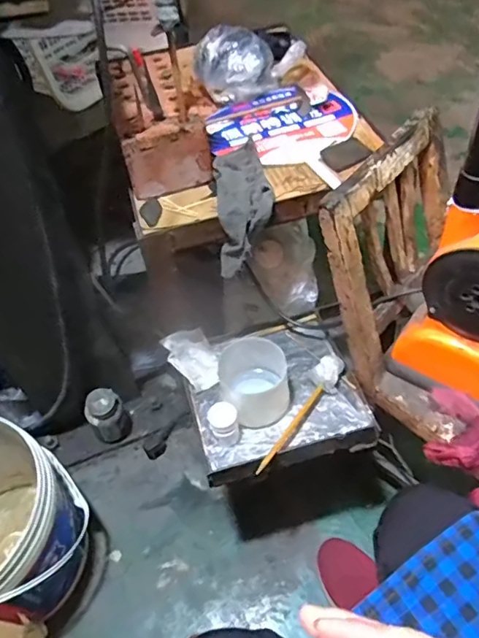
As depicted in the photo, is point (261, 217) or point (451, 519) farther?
point (261, 217)

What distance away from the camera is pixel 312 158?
0.692m

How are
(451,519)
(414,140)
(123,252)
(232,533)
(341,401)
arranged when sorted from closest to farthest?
(451,519) < (414,140) < (341,401) < (123,252) < (232,533)

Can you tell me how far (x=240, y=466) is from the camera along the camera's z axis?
63.5 cm

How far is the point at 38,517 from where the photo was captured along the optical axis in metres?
0.640

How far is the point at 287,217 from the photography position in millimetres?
655

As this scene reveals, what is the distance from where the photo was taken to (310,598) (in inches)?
31.04

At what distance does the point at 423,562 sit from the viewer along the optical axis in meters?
0.364

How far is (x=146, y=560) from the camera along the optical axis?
83.9cm

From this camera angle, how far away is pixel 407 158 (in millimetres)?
616

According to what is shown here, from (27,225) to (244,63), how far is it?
0.409 metres

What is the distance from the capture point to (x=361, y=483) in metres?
0.887

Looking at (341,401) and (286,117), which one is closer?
(341,401)

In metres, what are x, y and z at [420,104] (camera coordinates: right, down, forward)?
(0.729, -0.868, 2.033)

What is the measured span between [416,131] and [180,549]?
72.9 cm

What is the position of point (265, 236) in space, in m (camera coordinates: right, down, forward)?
(0.041, -0.130, 0.795)

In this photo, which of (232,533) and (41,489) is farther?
(232,533)

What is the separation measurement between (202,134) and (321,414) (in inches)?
15.56

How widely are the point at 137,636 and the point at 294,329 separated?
0.529 meters

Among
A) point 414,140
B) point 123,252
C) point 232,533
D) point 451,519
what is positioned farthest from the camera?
point 232,533

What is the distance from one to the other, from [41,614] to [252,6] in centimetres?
254.2

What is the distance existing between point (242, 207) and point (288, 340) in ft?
0.798

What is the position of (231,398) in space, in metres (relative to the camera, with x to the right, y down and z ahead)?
(-0.011, 0.101, 0.641)
